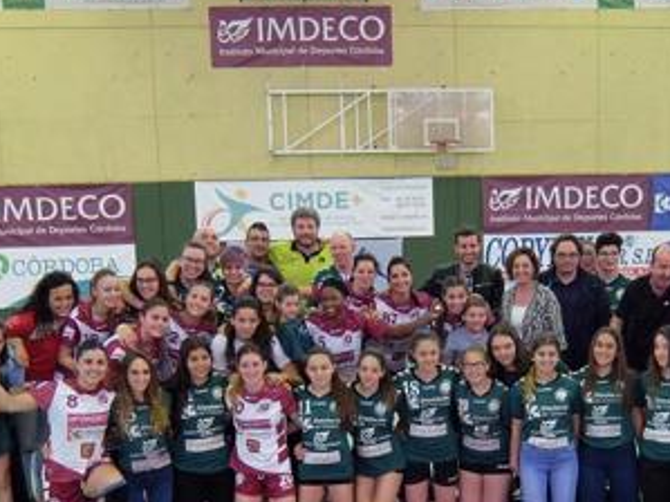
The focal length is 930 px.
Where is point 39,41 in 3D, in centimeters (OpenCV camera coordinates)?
(-418, -298, 1398)

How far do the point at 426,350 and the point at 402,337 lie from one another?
814mm

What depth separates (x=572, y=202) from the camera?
14.0 meters

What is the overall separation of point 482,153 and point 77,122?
234 inches

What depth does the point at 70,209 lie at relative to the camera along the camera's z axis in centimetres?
1394

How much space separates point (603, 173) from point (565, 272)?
7783 mm

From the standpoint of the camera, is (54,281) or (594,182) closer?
(54,281)

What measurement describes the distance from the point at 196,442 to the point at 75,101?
9275 millimetres

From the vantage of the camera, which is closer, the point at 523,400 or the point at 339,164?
the point at 523,400

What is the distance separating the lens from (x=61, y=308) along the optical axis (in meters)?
6.23

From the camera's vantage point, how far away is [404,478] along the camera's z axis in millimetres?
6077

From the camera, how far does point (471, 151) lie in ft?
46.0

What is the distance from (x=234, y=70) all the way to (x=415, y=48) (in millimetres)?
2702

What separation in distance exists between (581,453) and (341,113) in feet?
29.2

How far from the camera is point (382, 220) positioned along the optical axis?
46.3ft

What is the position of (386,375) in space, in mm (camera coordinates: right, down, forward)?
(339, 810, 6019)

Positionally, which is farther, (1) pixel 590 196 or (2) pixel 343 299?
(1) pixel 590 196

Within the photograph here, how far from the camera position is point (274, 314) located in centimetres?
642

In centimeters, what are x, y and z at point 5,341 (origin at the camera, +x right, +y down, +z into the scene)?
(-202, 57, 600)

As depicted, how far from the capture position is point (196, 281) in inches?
265

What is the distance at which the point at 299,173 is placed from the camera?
46.1 ft
